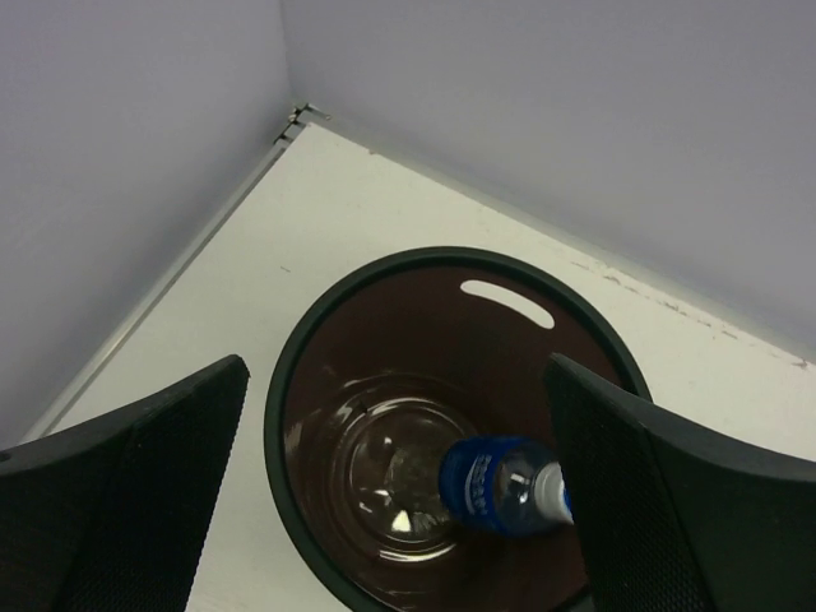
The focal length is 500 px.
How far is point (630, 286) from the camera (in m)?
0.582
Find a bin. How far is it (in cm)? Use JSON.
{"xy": [274, 408], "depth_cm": 23.3}
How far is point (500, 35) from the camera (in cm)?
45.9
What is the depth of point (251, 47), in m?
0.531
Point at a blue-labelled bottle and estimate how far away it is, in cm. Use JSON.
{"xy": [497, 482], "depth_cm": 29.0}
